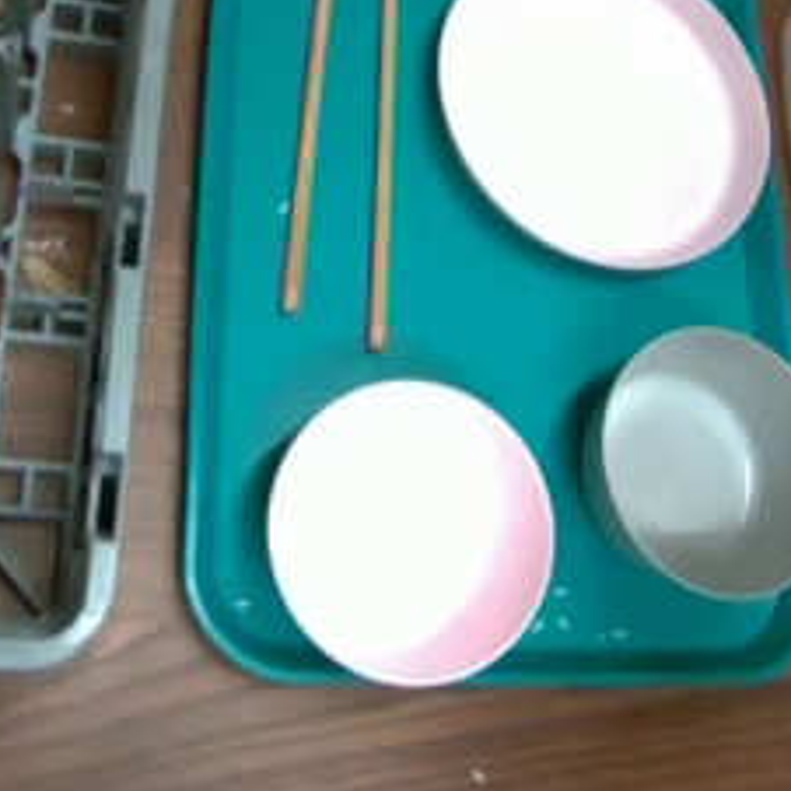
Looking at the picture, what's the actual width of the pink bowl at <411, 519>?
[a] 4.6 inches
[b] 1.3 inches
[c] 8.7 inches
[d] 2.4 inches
a
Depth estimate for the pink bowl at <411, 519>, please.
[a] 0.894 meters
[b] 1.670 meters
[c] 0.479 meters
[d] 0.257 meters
c
